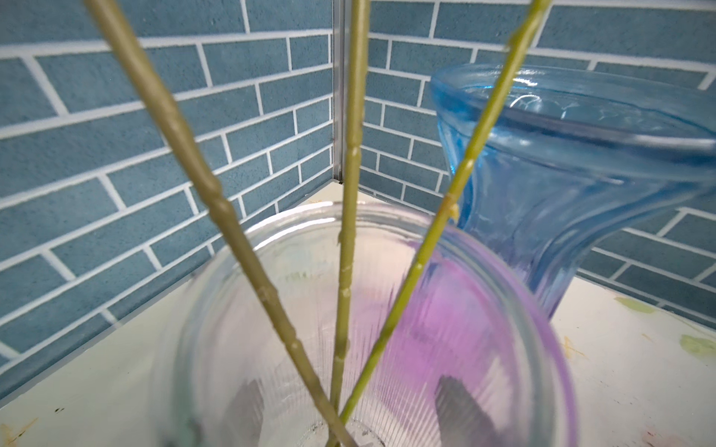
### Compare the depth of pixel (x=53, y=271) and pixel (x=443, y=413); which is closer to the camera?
That's pixel (x=443, y=413).

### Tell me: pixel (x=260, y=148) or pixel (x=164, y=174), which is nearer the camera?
Pixel (x=164, y=174) sits closer.

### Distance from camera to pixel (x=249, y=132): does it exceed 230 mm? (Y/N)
Y.

